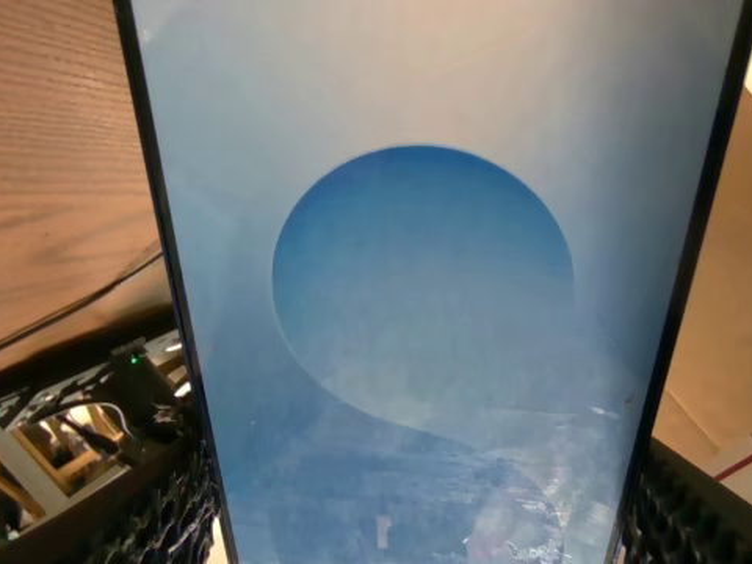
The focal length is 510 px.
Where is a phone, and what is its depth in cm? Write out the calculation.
Location: (433, 162)
Opposite edges: (173, 282), (688, 282)
Size in pixels = 688 - 173 = 515 px
True size ≈ 7.8 cm
Depth = focal length · true size / size in pixels = 510 · 7.8 / 515 = 7.7 cm
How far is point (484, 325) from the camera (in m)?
0.080
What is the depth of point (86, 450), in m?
0.489
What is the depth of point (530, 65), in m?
0.067
